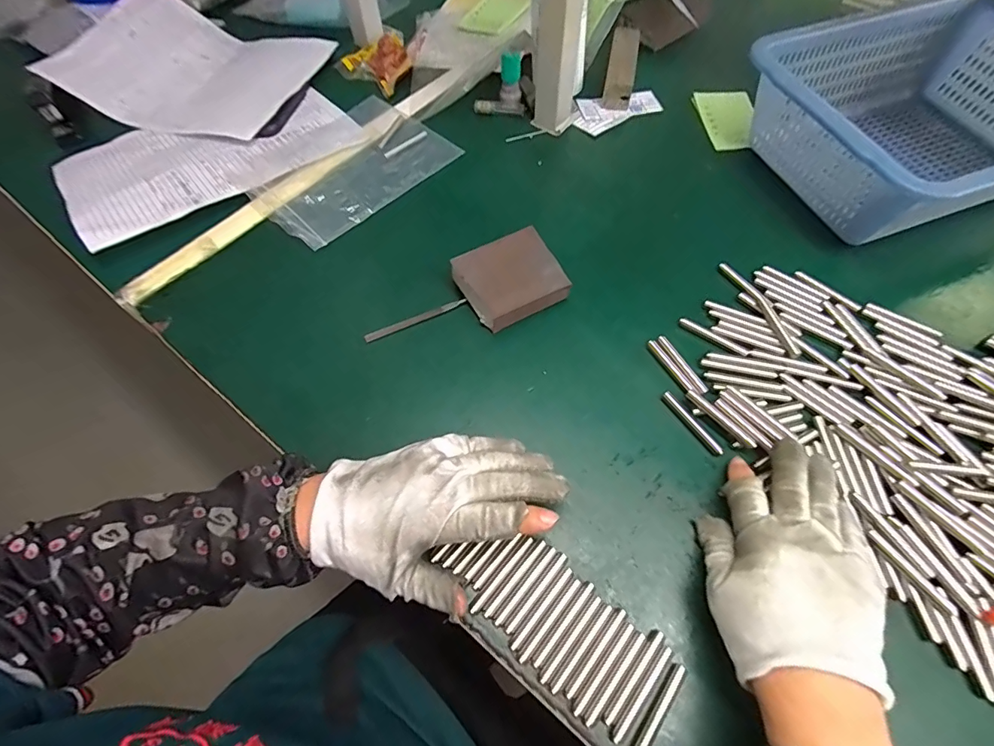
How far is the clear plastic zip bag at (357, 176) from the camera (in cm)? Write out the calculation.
Opposite edges: (274, 222), (422, 123)
Real span ~ 18.8 cm
Span in pixels = sqrt((422 - 274)**2 + (222 - 123)**2) = 178 px
Focal length ~ 460 px
Depth = focal length * real span / span in pixels = 460 * 18.8 / 178 = 48.6 cm
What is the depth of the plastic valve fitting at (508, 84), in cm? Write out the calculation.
Opposite edges: (506, 51), (506, 115)
Real span ~ 7.1 cm
Span in pixels = 115 - 51 = 64 px
Depth = focal length * real span / span in pixels = 460 * 7.1 / 64 = 51.0 cm
